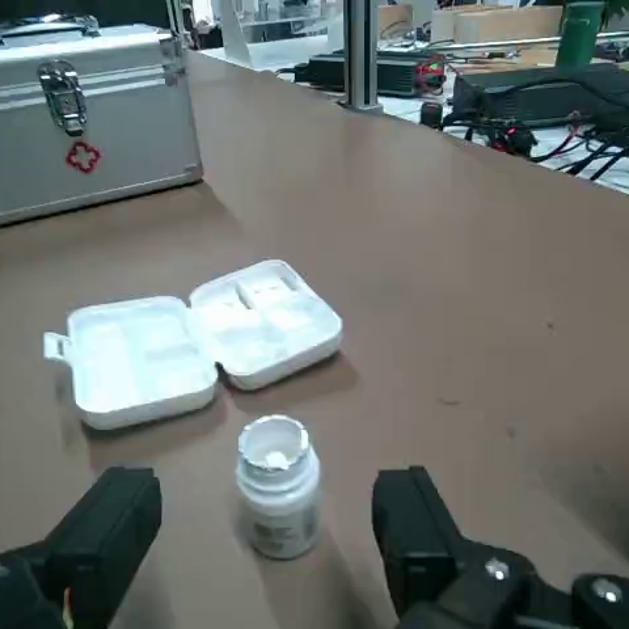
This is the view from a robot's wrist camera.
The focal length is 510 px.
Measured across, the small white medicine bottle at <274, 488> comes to 1.2 inches.
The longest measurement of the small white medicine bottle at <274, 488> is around 2.4 inches.
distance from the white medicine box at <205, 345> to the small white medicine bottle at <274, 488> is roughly 5.6 inches
